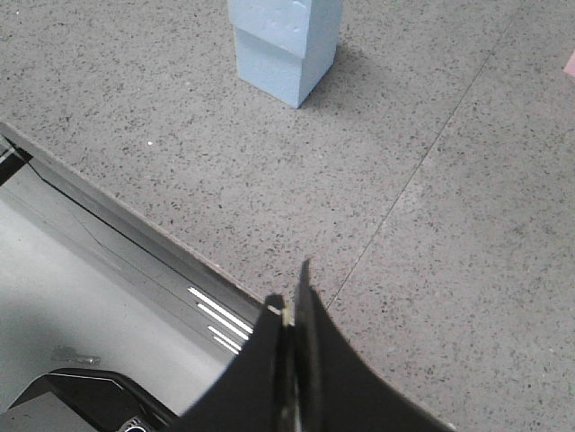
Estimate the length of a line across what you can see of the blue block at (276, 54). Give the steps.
Physical span ≈ 7.9 cm
Edge pixels: (236, 54), (333, 54)
Span in the image = 333 − 236 = 97 px
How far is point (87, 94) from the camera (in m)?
0.352
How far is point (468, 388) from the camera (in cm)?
27.2
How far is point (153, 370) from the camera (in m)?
1.056
